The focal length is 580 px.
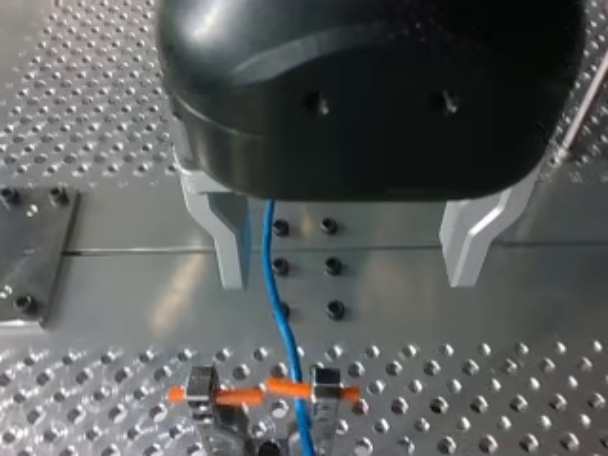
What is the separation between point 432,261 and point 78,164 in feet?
0.79

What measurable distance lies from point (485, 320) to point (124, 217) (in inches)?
8.90

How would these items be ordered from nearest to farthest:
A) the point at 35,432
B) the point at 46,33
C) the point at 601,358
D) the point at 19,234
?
1. the point at 35,432
2. the point at 601,358
3. the point at 19,234
4. the point at 46,33

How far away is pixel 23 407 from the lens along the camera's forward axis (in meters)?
0.29

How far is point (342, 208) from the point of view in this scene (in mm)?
371

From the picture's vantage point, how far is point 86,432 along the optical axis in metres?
0.28

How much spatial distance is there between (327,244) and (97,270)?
0.450ft

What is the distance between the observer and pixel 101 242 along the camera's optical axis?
1.155 feet

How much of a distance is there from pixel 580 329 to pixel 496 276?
2.06 inches

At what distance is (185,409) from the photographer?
28.7 cm

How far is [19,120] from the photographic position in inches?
16.53

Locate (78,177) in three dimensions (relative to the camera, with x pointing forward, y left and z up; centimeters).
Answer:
(38.5, 14.9, 3.3)

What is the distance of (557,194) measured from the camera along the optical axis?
1.244 feet

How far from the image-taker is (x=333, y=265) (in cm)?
34.1

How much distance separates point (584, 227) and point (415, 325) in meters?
0.13

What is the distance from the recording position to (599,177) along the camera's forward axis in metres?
0.39

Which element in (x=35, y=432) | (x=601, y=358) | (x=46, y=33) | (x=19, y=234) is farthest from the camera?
(x=46, y=33)

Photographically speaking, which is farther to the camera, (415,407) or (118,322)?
(118,322)

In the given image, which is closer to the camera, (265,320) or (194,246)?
(265,320)

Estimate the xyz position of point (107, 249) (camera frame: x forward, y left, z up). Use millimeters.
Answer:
(349, 119, -13)

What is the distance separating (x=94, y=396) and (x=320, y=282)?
0.14m

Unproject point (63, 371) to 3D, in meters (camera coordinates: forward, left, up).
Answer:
(0.300, 0.125, -0.075)
